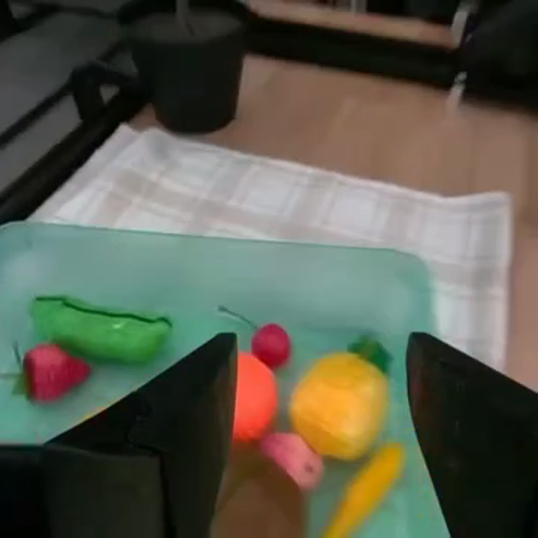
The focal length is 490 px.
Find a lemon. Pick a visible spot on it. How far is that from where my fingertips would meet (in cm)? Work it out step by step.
Where the fingertips would meet: pixel (324, 358), depth ≈ 11.0 cm
Lemon: pixel (338, 404), depth ≈ 23.8 cm
Forward = object depth − fingertip depth = 23.8 − 11.0 = 12.8 cm
Right of the fingertips ≈ 1.9 cm
Down from the fingertips ≈ 4.5 cm
Straight-line distance = √(forward² + right² + down²) = √(12.8² + 1.9² + 4.5²) = 13.7 cm
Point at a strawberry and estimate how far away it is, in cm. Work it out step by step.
Position in the image: (53, 371)
Edges: (24, 392), (51, 344)
Size in the image = √((51 − 24)² + (392 − 344)²) = 55 px
Actual size ≈ 2.9 cm
Depth = focal length × actual size / size in the image = 490 × 2.9 / 55 = 25.8 cm
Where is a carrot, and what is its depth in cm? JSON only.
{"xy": [365, 478], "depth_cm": 24.3}
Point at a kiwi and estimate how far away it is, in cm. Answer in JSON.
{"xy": [251, 505], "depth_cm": 20.4}
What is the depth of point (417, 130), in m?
0.486
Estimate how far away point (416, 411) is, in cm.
9.8
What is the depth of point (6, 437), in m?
0.266
